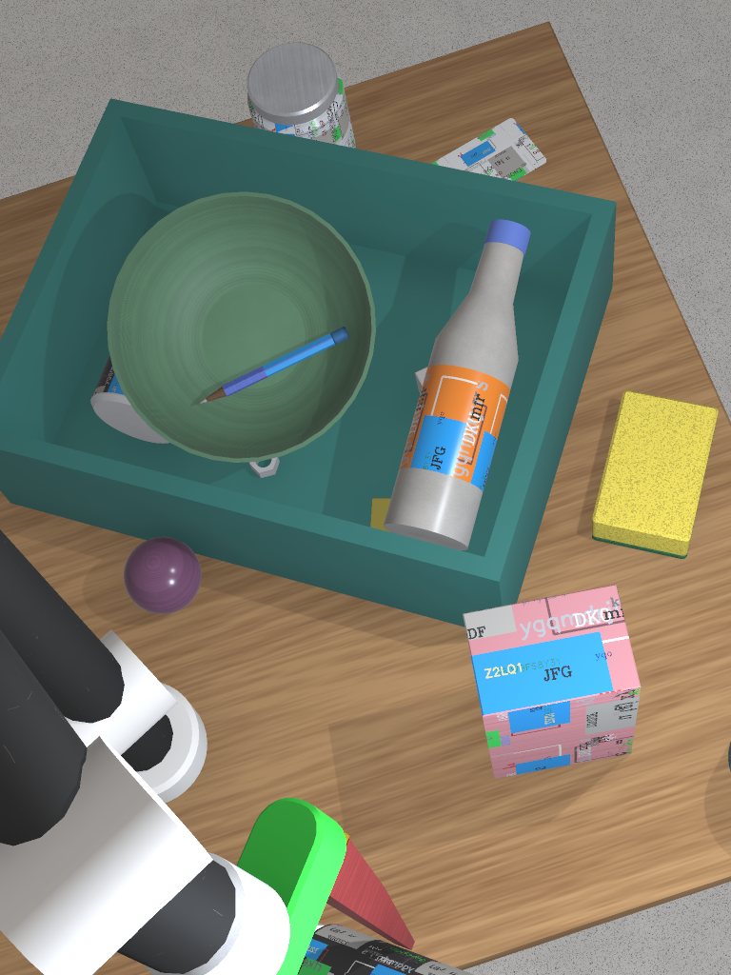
What's the length of the vector from the bottle at <462, 403> to the box at <554, 680>? Round it. -> roughly 0.22 meters
What's the length of the vector from the spot at <566, 250> to the spot at <322, 662>? Round it. -> roughly 0.36 meters
What's the length of the vector from the spot at <284, 969> to the bowl at <236, 320>? Round it. -> roughly 0.60 meters
What's the length of the vector from the sponge at <654, 474> to the spot at <14, 435>? Round it. -> roughly 0.46 meters
What's the length of the vector from the spot at <380, 556> to the spot at <667, 300>? Round it. -> roughly 0.34 meters
